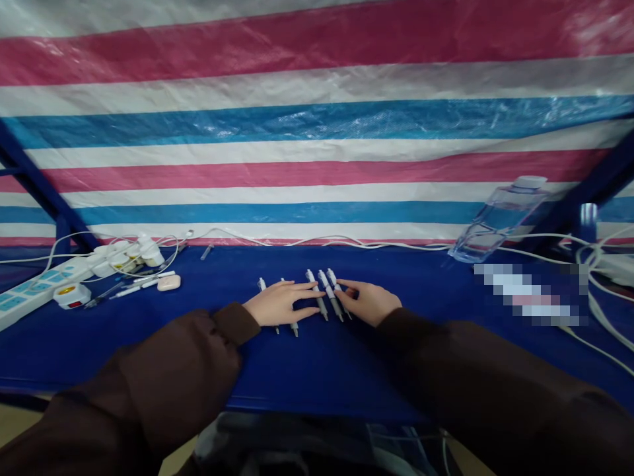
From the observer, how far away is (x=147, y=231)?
510mm

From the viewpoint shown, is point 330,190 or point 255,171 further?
point 330,190

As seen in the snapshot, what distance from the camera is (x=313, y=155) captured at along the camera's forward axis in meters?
0.46

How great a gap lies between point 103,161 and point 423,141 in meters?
0.67

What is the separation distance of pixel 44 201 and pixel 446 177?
0.93 meters

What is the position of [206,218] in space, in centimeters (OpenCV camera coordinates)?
(-30.9, -7.1, 53.3)

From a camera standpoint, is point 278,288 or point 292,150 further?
point 292,150

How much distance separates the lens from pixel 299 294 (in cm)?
34.6

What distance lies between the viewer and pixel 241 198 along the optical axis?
498 millimetres

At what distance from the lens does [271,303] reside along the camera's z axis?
0.31 m

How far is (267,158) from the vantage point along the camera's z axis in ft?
1.48

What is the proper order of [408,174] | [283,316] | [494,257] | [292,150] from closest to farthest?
[283,316] < [292,150] < [408,174] < [494,257]

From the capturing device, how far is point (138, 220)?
482 mm

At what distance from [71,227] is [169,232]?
0.791ft

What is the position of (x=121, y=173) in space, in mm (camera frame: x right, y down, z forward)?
(-456, -203, 393)

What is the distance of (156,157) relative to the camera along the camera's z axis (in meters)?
0.40

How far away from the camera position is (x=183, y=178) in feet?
1.45

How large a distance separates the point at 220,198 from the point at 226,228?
116 mm

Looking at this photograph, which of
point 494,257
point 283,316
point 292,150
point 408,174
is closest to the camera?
point 283,316

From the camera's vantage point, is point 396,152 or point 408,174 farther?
point 408,174

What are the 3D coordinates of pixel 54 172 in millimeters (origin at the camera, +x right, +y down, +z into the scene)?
(-584, -199, 338)

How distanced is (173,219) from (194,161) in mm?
223

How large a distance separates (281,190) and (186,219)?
0.950 feet
